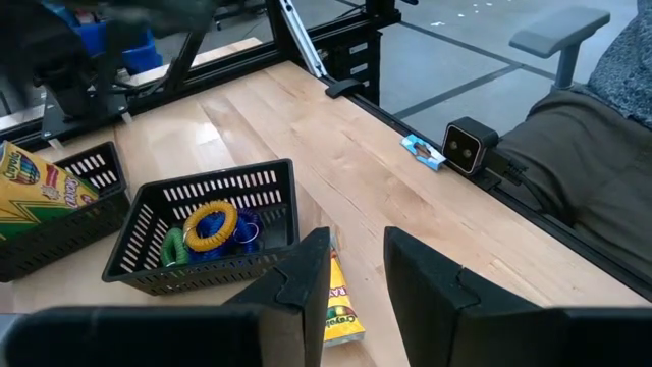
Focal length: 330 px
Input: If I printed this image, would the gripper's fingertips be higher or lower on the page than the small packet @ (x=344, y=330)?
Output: higher
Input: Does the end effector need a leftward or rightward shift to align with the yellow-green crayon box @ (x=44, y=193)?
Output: left
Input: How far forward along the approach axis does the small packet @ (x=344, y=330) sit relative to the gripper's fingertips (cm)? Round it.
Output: 9
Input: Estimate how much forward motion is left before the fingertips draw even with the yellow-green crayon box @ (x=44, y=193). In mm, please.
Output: 204
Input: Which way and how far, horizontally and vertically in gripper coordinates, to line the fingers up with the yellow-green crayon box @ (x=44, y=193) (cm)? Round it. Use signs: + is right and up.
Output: [-29, -6]
